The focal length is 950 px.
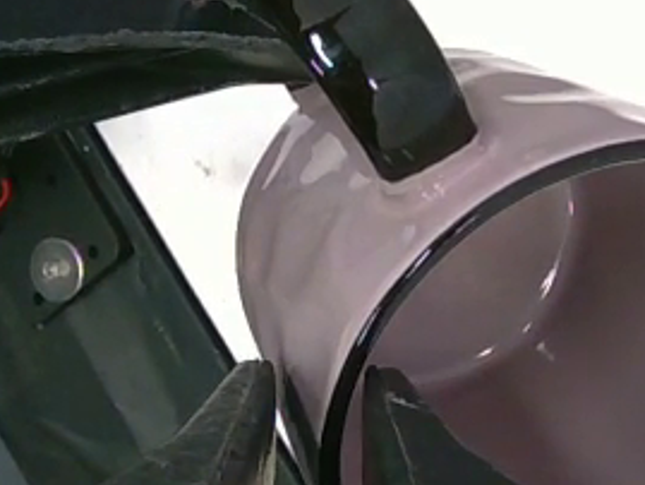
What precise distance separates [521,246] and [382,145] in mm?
86

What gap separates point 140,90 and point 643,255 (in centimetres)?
10.2

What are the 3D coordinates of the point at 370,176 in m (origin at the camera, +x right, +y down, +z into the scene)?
(0.007, -0.010, 0.140)

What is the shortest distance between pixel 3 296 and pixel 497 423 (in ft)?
1.079

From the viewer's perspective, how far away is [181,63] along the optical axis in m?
0.149

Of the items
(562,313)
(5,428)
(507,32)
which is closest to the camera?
(562,313)

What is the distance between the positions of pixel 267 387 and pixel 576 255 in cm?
9.6

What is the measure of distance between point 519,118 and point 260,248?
0.055 metres

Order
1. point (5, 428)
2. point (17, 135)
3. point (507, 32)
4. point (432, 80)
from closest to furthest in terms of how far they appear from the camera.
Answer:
point (432, 80)
point (17, 135)
point (507, 32)
point (5, 428)

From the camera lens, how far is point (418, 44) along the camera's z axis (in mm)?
122

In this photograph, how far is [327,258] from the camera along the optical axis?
14.0cm

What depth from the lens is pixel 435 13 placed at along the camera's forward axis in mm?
367

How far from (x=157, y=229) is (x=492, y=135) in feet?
1.038

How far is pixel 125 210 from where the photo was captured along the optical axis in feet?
1.416

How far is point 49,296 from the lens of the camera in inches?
17.49

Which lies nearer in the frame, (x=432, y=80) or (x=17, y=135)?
(x=432, y=80)

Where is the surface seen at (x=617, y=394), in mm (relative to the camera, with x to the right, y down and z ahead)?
(59, 31, 188)

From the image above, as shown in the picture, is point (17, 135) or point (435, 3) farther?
point (435, 3)

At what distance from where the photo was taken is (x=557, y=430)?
7.58 inches

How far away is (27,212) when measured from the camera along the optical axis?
44.6 cm

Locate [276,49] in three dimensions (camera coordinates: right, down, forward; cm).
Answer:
(-0.6, -2.7, 13.6)

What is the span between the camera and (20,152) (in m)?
0.445

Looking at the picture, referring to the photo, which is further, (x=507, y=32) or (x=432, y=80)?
(x=507, y=32)
